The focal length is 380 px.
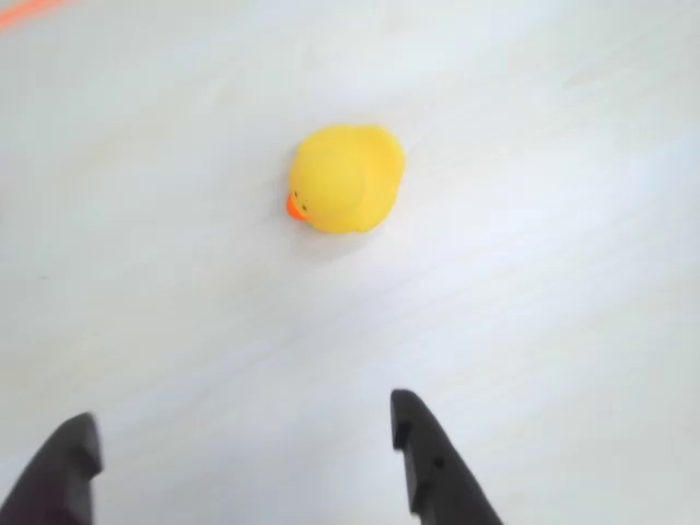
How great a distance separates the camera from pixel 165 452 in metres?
0.196

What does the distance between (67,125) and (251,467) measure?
0.224 meters

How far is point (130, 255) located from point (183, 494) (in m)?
0.130

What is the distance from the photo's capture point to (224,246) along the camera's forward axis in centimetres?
21.4

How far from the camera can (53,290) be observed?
21.1 cm

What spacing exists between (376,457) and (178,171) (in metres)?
0.193

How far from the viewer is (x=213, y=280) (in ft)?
0.692

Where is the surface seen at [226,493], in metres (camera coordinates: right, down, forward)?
(-0.047, 0.105, 0.193)

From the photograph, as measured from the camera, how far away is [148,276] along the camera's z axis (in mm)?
212

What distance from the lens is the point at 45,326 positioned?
207 millimetres

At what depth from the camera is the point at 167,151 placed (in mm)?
223

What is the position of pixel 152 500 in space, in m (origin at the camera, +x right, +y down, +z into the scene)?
(-0.084, 0.108, 0.192)

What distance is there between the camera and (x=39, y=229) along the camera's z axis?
0.217 meters

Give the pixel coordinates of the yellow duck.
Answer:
[348,178]

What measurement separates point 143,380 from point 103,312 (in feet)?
0.144
